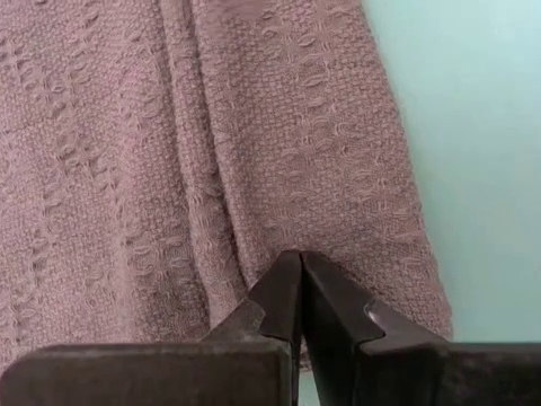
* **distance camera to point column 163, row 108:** 5 in.
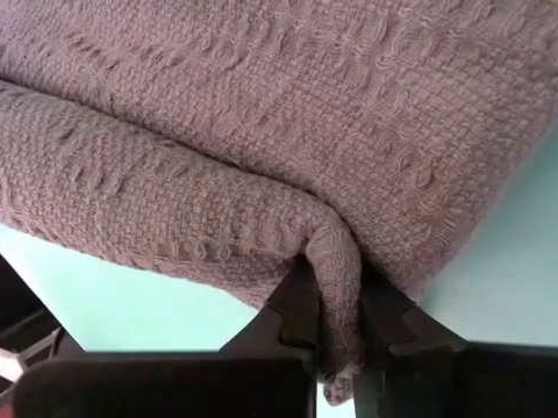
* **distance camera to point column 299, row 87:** 4 in.
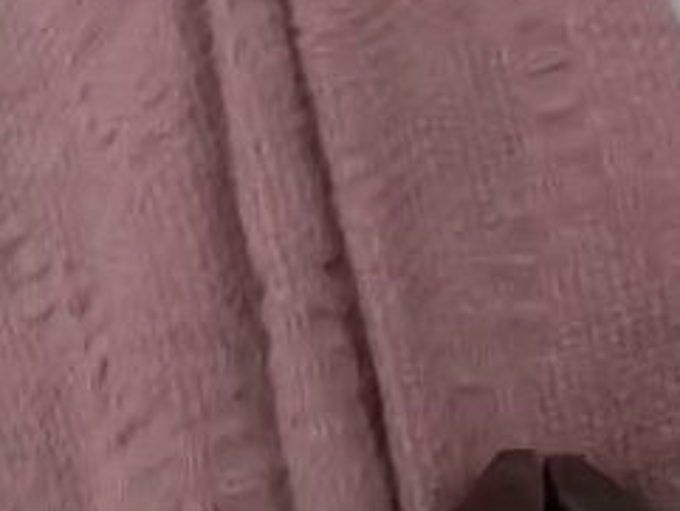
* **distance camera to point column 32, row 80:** 6 in.
